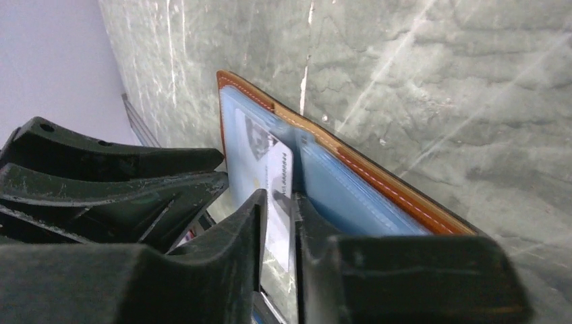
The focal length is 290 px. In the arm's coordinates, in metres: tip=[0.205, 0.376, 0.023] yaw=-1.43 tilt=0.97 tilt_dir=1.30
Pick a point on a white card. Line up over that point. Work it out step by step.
White card: pixel (265, 158)
Spot straight below the gripper: (283, 195)
Gap right in the image ~ -0.015 m
Gap up in the image ~ 0.014 m
Image right, in the arm's axes = (cos(yaw), sin(yaw)) = (cos(-1.43), sin(-1.43)) = (0.140, -0.990)
Image up, in the arm's axes = (-sin(yaw), cos(yaw)) = (0.990, 0.140)
Move = gap right * image right + gap up * image up = -0.015 * (0.140, -0.990) + 0.014 * (0.990, 0.140) = (0.012, 0.017) m
New position = tip + move = (0.205, 0.376) + (0.012, 0.017) = (0.217, 0.393) m
Distance to move = sqrt(0.012**2 + 0.017**2) = 0.021 m
Lined up before moving (within 0.02 m)? 0.021 >= 0.02, so no
